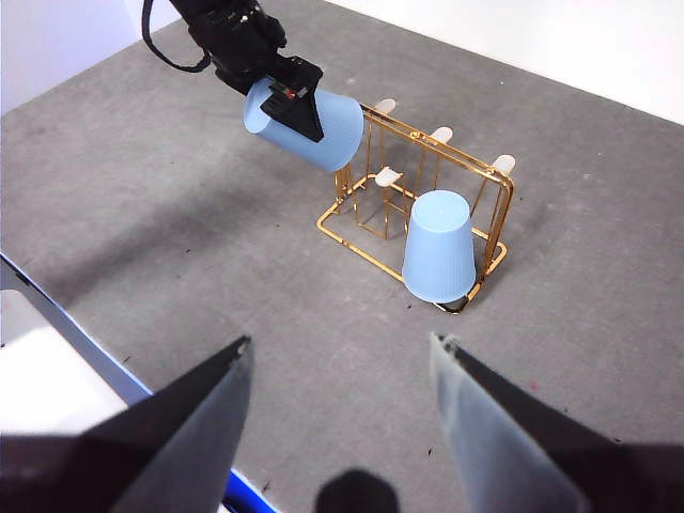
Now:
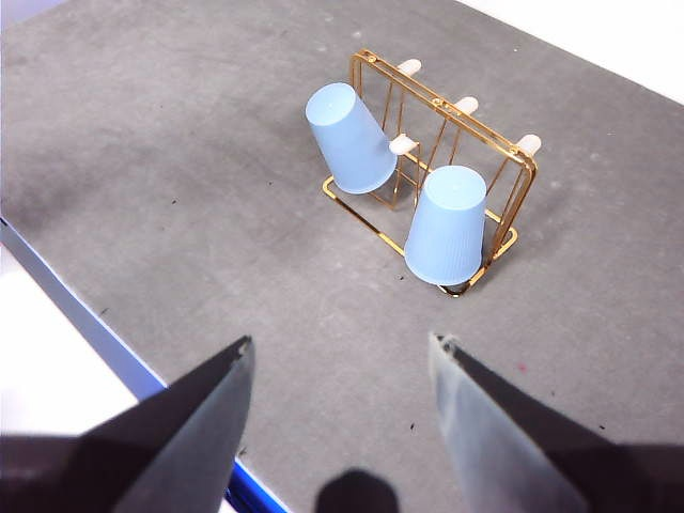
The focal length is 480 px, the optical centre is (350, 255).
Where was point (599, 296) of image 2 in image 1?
[603, 311]
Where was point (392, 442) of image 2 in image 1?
[411, 469]
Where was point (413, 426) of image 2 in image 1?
[430, 452]
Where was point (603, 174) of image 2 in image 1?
[596, 193]
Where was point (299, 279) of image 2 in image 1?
[311, 315]
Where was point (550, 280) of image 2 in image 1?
[554, 299]
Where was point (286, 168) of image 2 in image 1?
[292, 210]
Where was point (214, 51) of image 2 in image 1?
[218, 108]
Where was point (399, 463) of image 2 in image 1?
[419, 489]
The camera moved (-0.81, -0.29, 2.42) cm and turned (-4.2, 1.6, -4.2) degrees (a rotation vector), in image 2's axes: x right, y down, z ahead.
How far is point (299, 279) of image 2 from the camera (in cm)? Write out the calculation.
In image 1: (311, 315)
Lens distortion: small
Without the rotation = (311, 315) rotated by (4.2, -1.6, 4.2) degrees = (295, 276)
Disparity in x = 295 - 299 = -4 px, too small to triangulate
Depth ≈ 54.7 cm
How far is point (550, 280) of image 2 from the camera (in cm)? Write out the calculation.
In image 1: (554, 299)
Lens distortion: small
Without the rotation = (554, 299) rotated by (4.2, -1.6, 4.2) degrees = (535, 277)
Disparity in x = 535 - 550 = -15 px
Pixels from centre = 535 - 350 = 185 px
Depth = (focal length * move right - pixels from centre * move ahead) / disparity = (480 * (-0.81) - 185 * 2.42) / (-15) = (-388.8 - 447.7) / (-15) = -836.5 / (-15) = 55.8 cm
